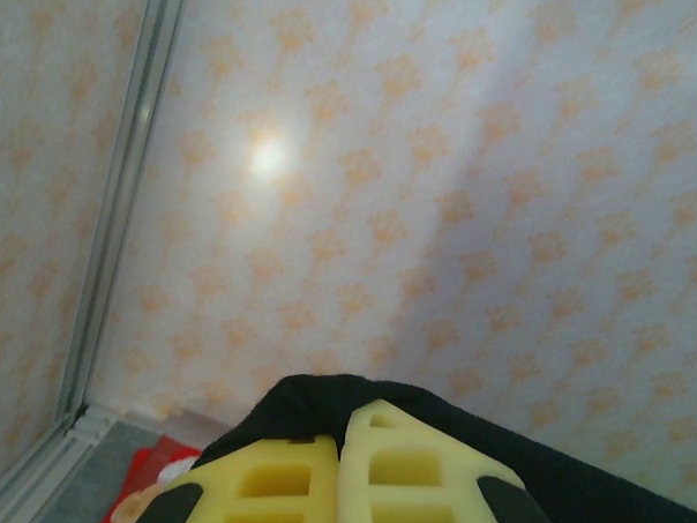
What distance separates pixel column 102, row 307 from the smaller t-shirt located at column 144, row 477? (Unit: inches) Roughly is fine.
10
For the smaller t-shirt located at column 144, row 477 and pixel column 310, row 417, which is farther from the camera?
smaller t-shirt located at column 144, row 477
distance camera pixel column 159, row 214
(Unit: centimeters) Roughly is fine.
64
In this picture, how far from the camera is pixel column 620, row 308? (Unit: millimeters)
667
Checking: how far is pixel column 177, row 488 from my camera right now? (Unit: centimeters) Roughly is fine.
6
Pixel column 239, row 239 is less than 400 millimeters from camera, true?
No.
